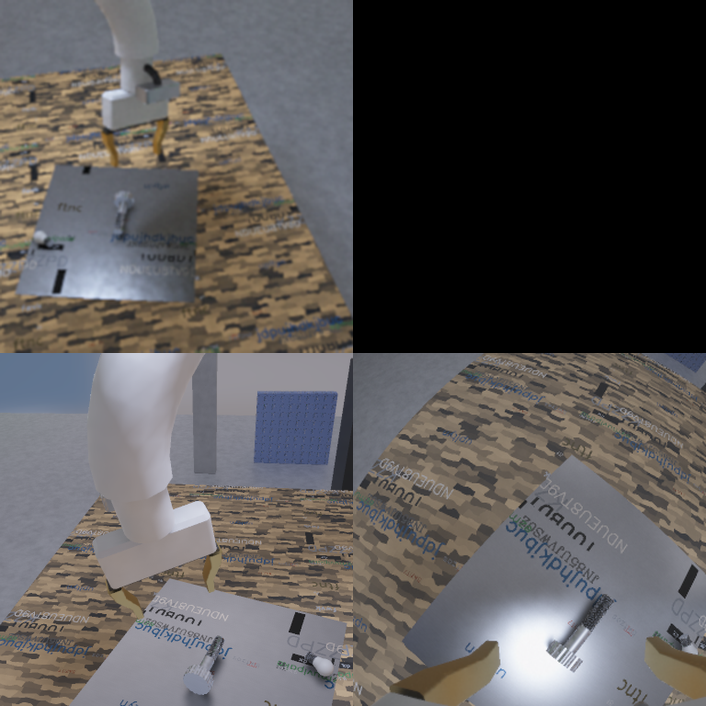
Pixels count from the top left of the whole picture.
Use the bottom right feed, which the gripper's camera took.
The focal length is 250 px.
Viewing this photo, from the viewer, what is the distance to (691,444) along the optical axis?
1.218 feet

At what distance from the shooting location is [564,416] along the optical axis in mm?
354

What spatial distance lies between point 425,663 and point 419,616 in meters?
0.05

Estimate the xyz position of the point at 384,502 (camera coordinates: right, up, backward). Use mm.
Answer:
(-193, 39, -288)

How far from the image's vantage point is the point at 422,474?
0.30m

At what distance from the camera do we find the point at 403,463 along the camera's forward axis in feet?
1.01

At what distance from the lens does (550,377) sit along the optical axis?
0.39 metres

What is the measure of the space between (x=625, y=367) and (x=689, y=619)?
509 mm

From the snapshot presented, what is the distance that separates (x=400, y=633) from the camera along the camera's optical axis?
0.24 metres

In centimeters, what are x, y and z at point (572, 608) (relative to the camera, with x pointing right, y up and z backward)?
(4.8, -8.9, -26.4)

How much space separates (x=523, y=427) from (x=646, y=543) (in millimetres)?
237

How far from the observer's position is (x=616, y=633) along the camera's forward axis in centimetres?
25.7

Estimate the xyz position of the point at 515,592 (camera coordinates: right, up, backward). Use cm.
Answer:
(-1.6, -6.9, -26.5)

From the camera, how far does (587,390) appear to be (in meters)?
0.38

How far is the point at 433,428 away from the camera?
32.9 centimetres

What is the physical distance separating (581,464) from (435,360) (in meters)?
2.02
